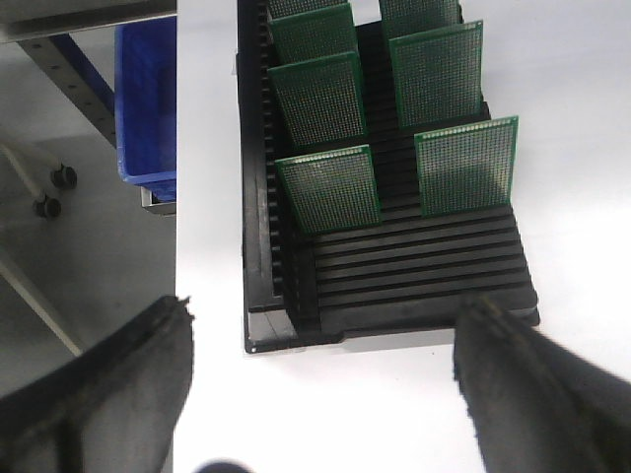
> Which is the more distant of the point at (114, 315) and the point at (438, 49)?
point at (114, 315)
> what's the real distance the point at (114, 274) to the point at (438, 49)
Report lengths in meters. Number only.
1.084
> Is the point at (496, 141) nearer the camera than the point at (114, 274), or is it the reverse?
point at (496, 141)
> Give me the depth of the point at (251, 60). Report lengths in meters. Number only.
0.331
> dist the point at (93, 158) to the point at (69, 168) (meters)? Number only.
0.065
